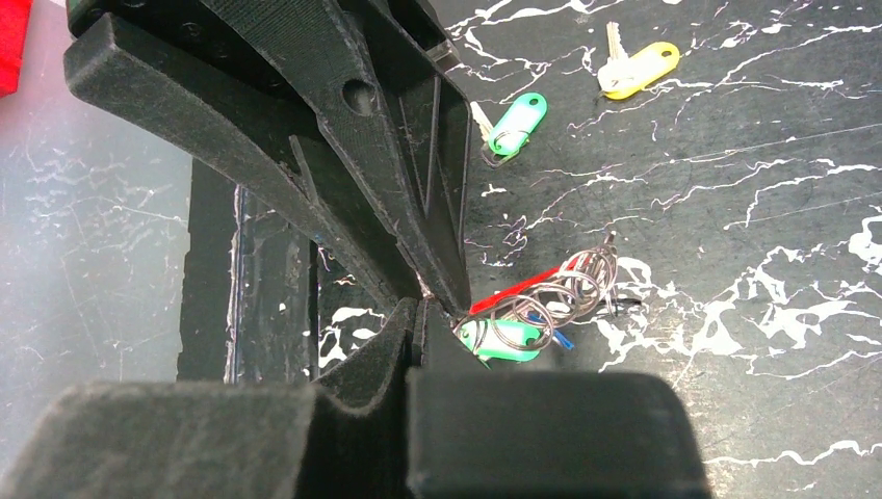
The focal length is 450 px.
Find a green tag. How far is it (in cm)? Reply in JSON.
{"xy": [510, 134], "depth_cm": 29.0}
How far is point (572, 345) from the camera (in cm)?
25.5
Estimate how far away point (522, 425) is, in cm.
3.1
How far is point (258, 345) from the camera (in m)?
0.33
